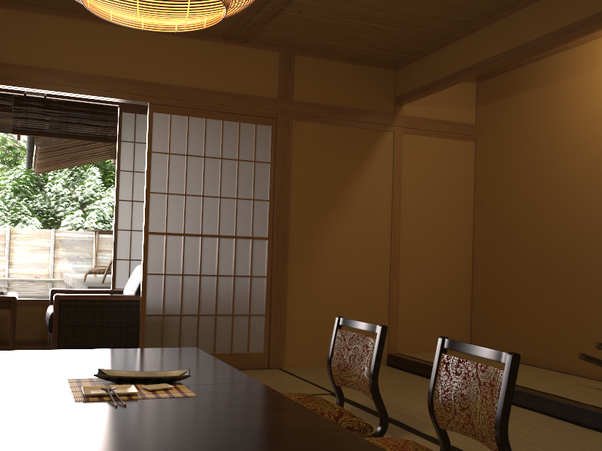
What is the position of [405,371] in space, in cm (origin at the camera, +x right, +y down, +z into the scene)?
(81, 114, 505)

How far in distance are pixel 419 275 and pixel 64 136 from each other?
3520mm

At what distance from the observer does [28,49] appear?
4.32 meters

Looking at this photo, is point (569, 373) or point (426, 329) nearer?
point (569, 373)

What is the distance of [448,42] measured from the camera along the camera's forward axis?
4818mm

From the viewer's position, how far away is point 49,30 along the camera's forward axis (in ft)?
14.4

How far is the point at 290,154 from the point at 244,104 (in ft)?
1.72

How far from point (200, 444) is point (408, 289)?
13.1ft

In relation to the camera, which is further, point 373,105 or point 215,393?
point 373,105

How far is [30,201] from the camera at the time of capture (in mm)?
15537

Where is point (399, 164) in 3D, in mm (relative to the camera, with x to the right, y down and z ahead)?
(819, -513, 5446)

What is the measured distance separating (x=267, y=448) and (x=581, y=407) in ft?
8.29

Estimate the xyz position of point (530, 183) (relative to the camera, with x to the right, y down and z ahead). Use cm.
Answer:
(179, -33, 514)

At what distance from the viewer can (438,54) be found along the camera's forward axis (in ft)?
16.2

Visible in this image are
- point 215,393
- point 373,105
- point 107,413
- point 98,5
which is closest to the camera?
point 107,413

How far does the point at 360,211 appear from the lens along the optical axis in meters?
5.30

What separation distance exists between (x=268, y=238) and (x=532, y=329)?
215cm

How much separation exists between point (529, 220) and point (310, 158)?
5.83ft

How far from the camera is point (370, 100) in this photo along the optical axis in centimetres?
537

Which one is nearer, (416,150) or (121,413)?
(121,413)

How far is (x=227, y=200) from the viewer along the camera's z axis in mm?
8516

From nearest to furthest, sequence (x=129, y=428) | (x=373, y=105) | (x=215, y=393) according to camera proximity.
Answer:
(x=129, y=428), (x=215, y=393), (x=373, y=105)

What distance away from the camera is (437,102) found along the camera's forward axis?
5637 mm
